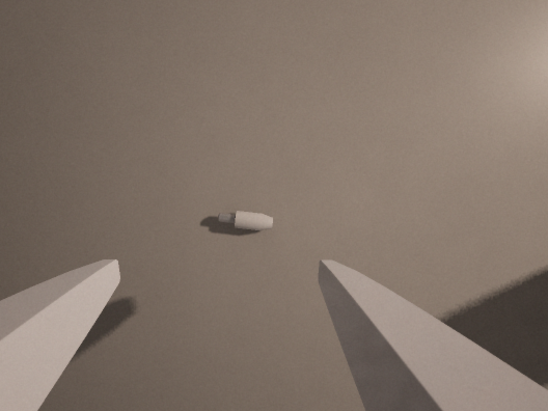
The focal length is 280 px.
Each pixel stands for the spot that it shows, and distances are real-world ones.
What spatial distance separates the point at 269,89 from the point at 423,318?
0.138 meters

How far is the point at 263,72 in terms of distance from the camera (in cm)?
16.2

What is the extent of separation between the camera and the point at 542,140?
16.8cm

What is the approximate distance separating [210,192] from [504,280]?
7.41 inches

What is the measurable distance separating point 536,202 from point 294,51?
164mm

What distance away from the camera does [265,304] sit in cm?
18.2

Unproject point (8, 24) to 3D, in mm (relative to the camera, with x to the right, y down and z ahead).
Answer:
(-158, -108, 157)

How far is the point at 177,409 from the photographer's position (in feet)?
0.638

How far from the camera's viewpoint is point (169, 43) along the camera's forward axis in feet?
0.522

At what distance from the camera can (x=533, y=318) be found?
0.183 meters

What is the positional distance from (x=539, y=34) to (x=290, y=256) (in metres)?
0.177

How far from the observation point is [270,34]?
0.159 meters

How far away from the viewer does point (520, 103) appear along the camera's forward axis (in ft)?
0.542

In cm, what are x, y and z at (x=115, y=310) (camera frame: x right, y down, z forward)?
(-11.1, 7.4, 18.3)

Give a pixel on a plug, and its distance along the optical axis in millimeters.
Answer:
(247, 220), 164 millimeters
